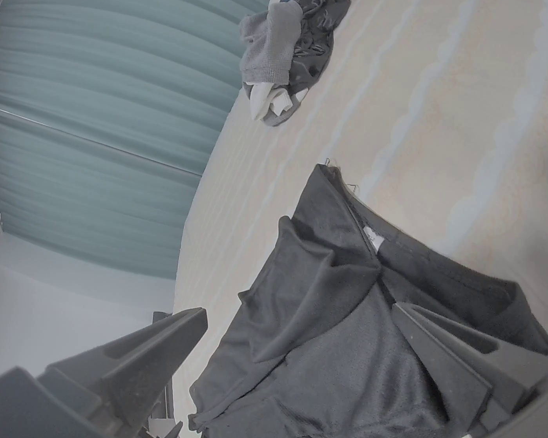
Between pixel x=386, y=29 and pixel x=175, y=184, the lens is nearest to pixel x=386, y=29.
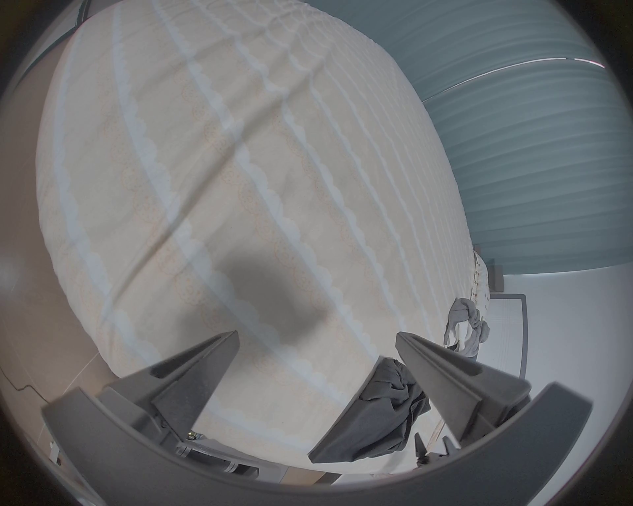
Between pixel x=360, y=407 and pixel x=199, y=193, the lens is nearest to pixel x=199, y=193.
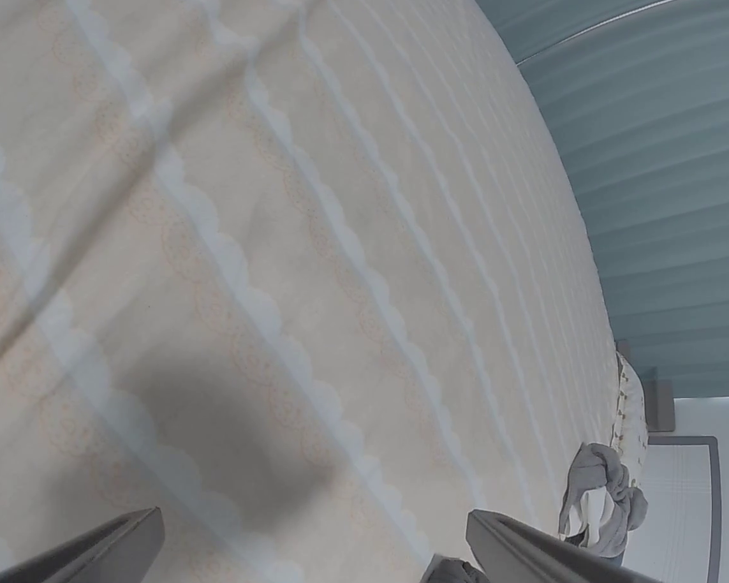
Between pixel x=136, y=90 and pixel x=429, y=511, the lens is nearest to pixel x=136, y=90.
